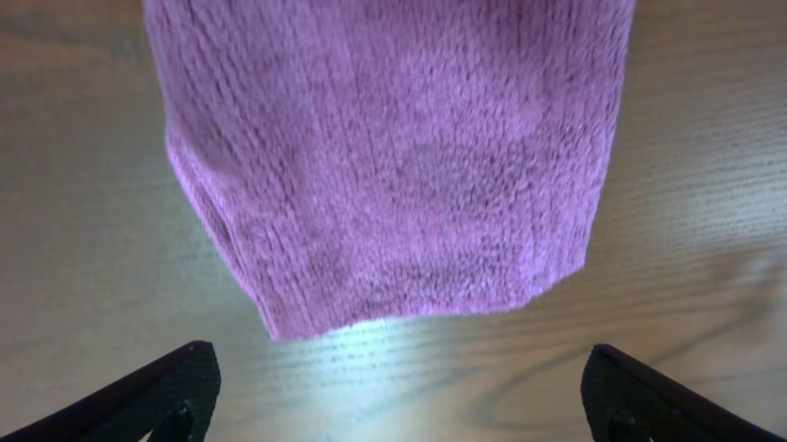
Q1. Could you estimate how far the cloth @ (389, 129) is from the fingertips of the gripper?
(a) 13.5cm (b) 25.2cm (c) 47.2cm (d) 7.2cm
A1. d

